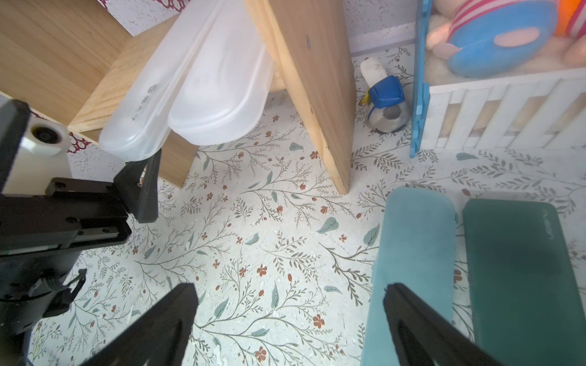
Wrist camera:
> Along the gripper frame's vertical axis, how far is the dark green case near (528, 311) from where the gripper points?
You'd move 9.3 cm down.
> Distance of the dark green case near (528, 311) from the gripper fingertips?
The gap is 23.7 cm.
